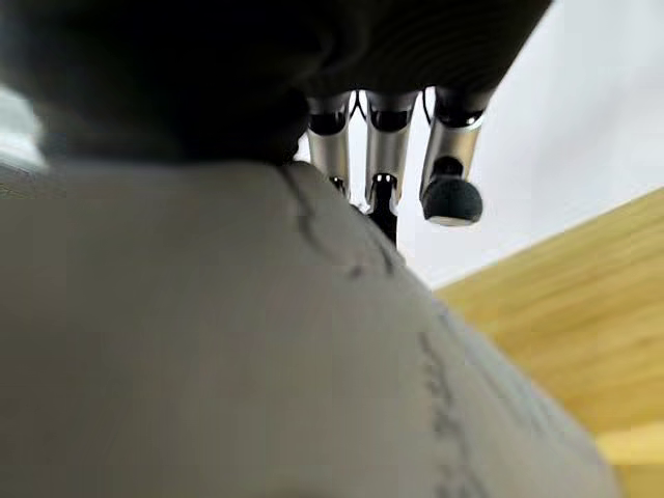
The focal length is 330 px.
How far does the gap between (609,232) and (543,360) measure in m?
0.073

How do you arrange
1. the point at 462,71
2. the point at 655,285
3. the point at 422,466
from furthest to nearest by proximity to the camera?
the point at 655,285, the point at 462,71, the point at 422,466

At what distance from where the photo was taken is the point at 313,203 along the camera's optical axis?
0.073 meters

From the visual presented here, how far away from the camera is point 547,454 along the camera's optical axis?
6.7 centimetres

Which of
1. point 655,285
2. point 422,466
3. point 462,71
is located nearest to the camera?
point 422,466

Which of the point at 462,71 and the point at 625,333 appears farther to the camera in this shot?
the point at 625,333

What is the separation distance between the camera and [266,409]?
4.7cm

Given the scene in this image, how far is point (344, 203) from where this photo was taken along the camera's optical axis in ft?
0.267

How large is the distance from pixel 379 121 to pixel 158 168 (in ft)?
0.340

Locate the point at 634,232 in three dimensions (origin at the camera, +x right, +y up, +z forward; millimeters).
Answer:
(150, 15, 153)

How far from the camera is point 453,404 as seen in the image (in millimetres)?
51

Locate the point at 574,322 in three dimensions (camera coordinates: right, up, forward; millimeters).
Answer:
(117, -26, 149)

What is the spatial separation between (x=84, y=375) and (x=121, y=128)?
3.1 cm

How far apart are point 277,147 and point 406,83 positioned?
3.4cm

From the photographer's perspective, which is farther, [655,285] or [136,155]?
[655,285]

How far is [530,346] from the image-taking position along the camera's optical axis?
157mm

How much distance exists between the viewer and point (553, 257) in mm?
171

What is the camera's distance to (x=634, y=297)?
0.138m

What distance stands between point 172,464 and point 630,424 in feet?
0.579

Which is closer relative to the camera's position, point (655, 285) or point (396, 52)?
point (396, 52)

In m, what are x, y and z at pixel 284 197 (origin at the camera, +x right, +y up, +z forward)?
(-0.006, 0.013, 0.061)

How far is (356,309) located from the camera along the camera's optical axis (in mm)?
65

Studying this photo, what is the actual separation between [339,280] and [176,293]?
0.105 feet
